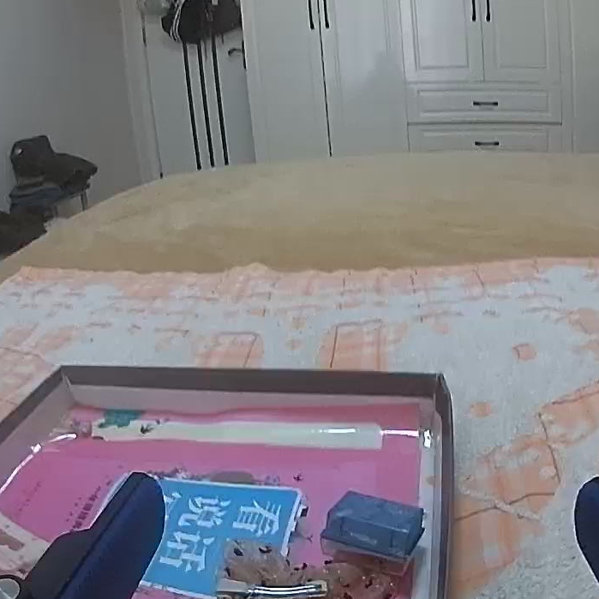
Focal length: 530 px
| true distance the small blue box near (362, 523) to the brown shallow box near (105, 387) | 10 inches |
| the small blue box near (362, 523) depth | 9 inches |
